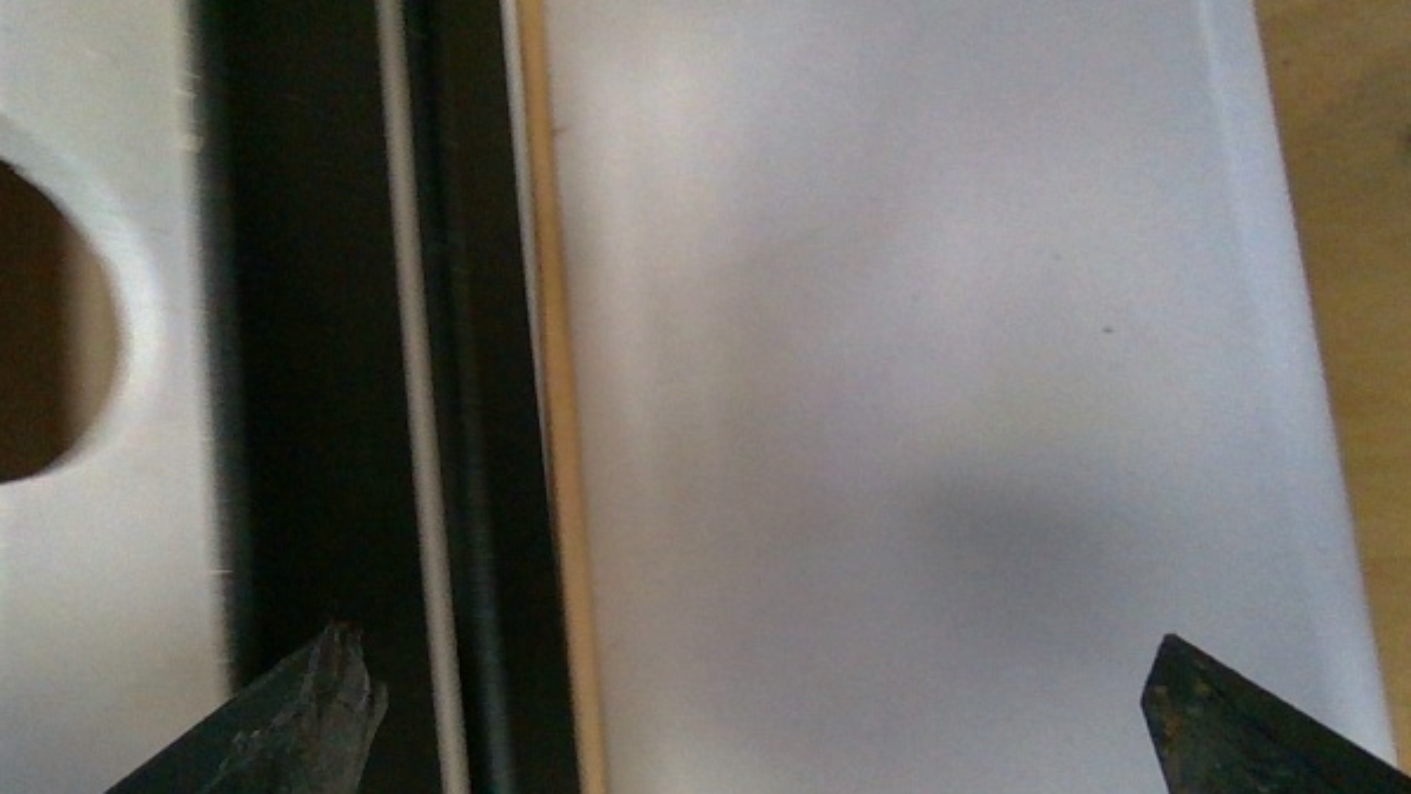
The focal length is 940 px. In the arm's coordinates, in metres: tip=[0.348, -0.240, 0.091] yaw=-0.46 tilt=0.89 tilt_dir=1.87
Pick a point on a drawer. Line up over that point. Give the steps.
Drawer: pixel (48, 689)
Going straight down, the gripper lands at: (1113, 616)
Gap right in the image: about -0.059 m
Gap up in the image: about -0.006 m
Image right, in the arm's axes = (cos(yaw), sin(yaw)) = (cos(-0.46), sin(-0.46)) = (0.896, -0.444)
Image up, in the arm's axes = (-sin(yaw), cos(yaw)) = (0.444, 0.896)
Move = gap right * image right + gap up * image up = -0.059 * (0.896, -0.444) + (-0.006) * (0.444, 0.896) = (-0.056, 0.021) m
New position = tip + move = (0.348, -0.240) + (-0.056, 0.021) = (0.292, -0.219) m
Distance to move = sqrt((-0.056)^2 + 0.021^2) = 0.060 m
Lined up already (within 0.02 m)? 0.060 >= 0.02, so no
